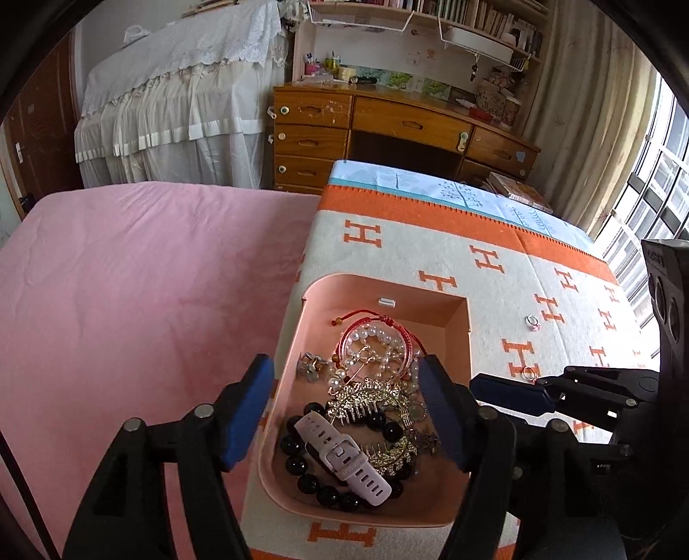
How much further away from here is the wooden desk at (388, 125) than the pink bed at (129, 280)?
~52.0 cm
The gold comb at (366, 399) is how far from the camera?
~17.7 cm
Depth of the pink watch strap at (340, 457) from the viewer?
~11.9 cm
how far is the point at (411, 119) from the gold comb at (366, 399) in real life
~106.5 cm
What is the range offset of the point at (545, 241) behind the pink box at (457, 310)?
~16.5 cm
Is the gap between the camera and the point at (158, 438) smaller than 10 cm?
yes
Would the point at (525, 157) be more than 140 cm from the camera in this shot?
no
the depth at the point at (332, 194)?
~37.5 cm
